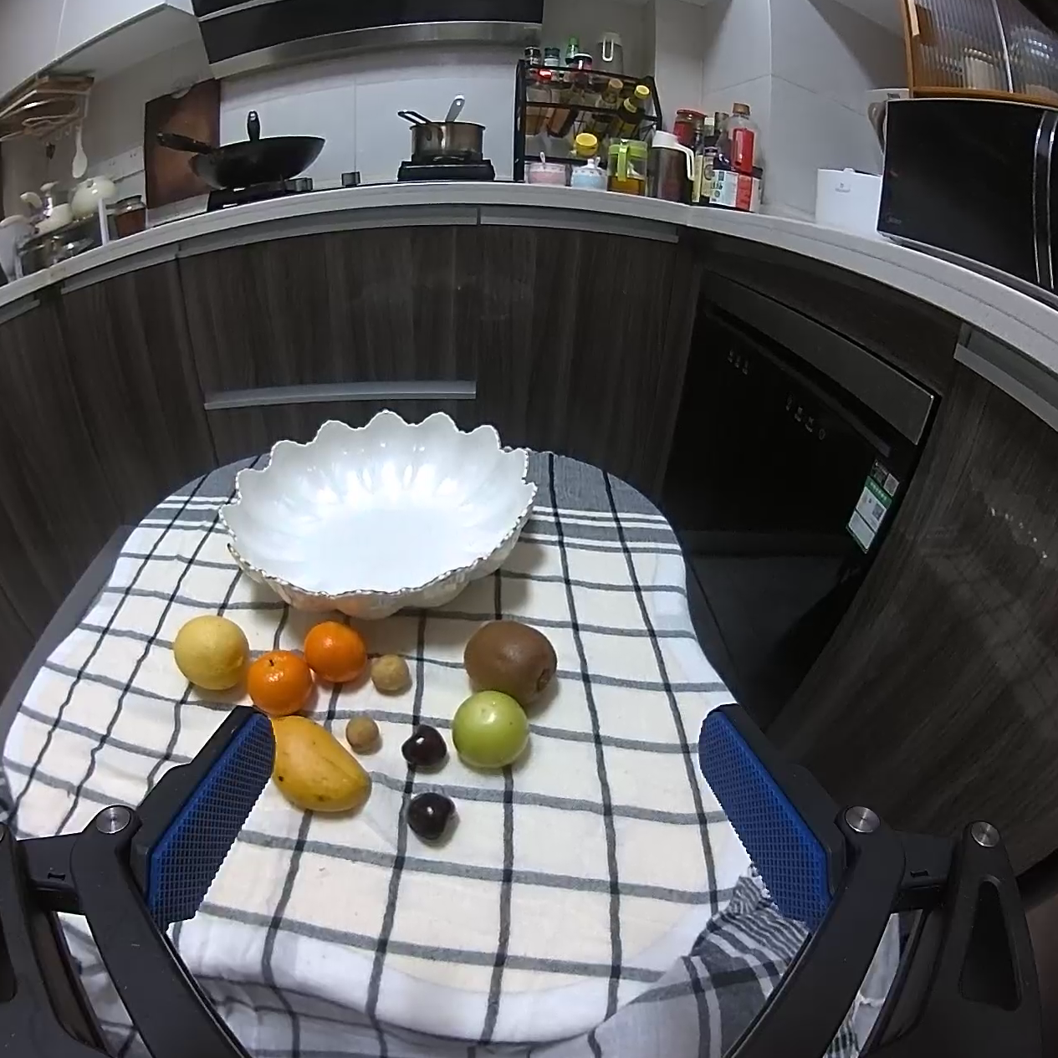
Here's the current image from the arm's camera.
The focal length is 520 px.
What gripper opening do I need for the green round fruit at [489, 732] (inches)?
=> ~1.8 in
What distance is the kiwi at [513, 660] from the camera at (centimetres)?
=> ~32.3 cm
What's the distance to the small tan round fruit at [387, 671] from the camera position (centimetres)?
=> ~34.7 cm
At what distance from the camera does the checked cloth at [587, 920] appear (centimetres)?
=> ~22.8 cm
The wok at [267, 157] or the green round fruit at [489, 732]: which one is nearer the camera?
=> The green round fruit
